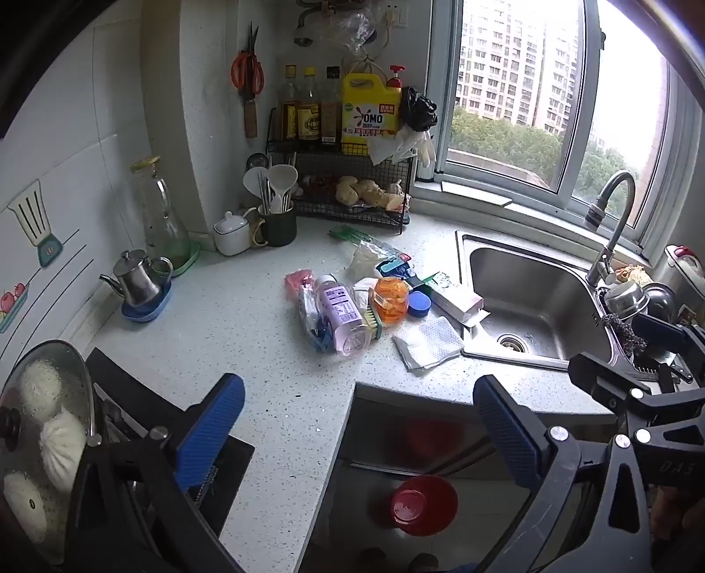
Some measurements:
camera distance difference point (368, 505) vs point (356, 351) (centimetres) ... 39.4
